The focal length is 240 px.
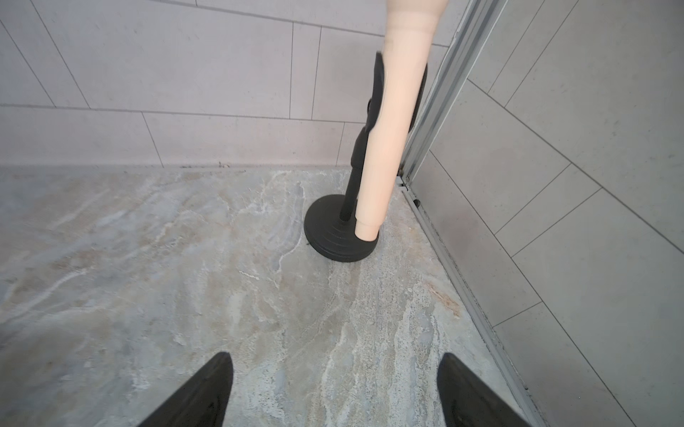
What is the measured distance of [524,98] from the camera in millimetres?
306

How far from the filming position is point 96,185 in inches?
13.55

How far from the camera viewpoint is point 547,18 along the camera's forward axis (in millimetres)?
278

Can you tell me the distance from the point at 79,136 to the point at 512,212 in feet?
2.052

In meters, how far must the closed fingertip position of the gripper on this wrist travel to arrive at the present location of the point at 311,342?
0.189

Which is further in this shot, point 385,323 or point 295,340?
point 385,323

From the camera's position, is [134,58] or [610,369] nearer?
[610,369]

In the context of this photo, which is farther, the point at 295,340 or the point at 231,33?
the point at 231,33

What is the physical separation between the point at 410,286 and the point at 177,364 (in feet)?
0.932

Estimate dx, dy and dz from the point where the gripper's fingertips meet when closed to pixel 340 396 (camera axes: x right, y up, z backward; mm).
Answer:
(11, -107, -149)

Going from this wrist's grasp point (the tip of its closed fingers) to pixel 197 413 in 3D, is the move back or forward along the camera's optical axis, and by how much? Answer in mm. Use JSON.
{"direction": "back", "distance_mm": 25}

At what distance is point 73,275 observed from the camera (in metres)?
0.267

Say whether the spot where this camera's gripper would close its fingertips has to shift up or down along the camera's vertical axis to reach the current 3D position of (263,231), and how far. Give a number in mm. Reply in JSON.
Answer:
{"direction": "up", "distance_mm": 48}

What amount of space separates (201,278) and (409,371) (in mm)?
264

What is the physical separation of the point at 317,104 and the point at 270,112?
0.253ft

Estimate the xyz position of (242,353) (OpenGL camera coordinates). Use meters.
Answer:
(-0.092, -0.121, -0.250)

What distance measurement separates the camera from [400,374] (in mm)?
265

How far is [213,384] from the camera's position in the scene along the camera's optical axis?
0.259 feet

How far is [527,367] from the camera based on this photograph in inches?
12.35

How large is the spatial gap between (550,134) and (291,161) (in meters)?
0.379

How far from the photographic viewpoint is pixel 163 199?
35.0 centimetres

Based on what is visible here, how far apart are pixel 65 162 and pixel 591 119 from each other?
0.689 metres

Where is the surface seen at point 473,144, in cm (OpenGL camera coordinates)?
(22.7, 12.7, -37.9)

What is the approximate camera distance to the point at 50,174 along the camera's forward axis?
342mm

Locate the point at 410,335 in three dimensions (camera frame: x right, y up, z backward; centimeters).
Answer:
(9.8, -12.1, -29.4)
